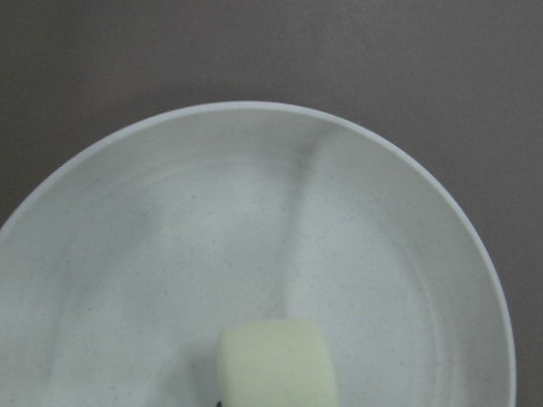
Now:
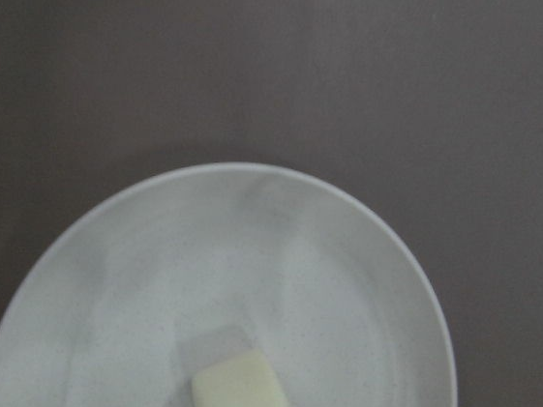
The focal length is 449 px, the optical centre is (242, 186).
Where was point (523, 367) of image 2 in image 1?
out of view
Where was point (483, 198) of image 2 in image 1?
out of view
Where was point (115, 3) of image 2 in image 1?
out of view
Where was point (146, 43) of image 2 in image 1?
out of view
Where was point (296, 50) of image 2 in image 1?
out of view
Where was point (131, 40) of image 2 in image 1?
out of view
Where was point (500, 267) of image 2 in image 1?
out of view
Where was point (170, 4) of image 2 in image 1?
out of view
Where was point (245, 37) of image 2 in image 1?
out of view
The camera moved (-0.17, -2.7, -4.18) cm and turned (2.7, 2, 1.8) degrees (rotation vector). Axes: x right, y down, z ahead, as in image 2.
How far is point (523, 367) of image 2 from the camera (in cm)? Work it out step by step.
In image 1: out of view, so can't triangulate
Depth by eye ≈ 25.7 cm
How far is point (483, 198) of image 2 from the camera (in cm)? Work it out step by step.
In image 1: out of view, so can't triangulate
Depth by eye ≈ 26.2 cm
